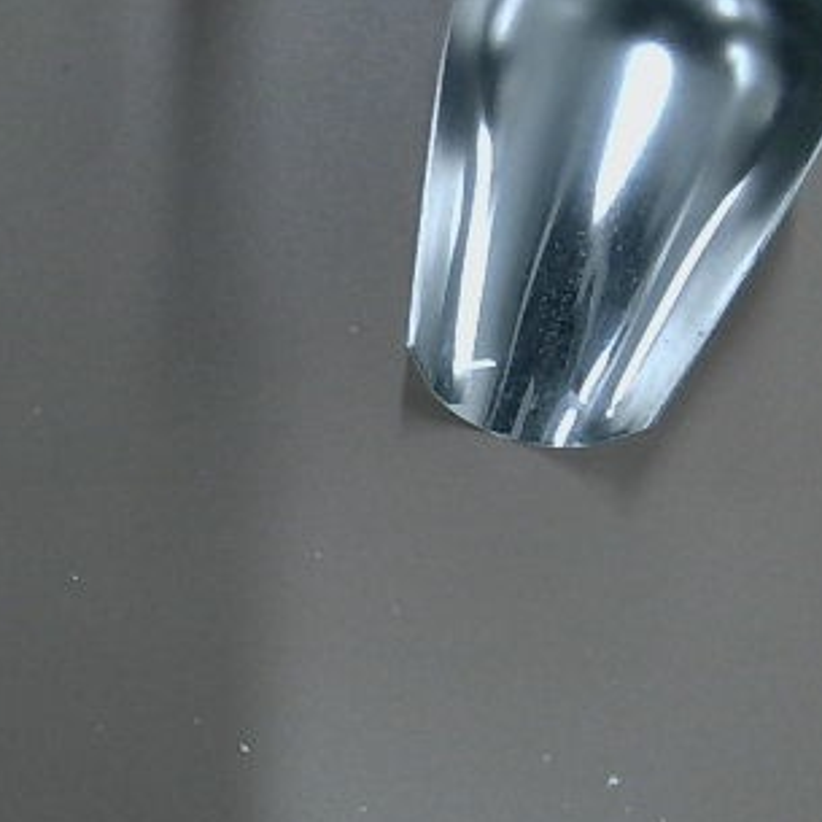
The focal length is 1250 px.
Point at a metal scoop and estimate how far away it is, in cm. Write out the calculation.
Location: (645, 57)
Endpoints: (433, 142), (796, 193)
Size in pixels = √((796 − 433)² + (193 − 142)²) = 367 px
Real size ≈ 9.1 cm
Depth = focal length × real size ÷ size in pixels = 1250 × 9.1 ÷ 367 = 31.0 cm
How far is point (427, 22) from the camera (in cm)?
34.6
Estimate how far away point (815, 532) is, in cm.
34.0
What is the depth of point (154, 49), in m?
0.35
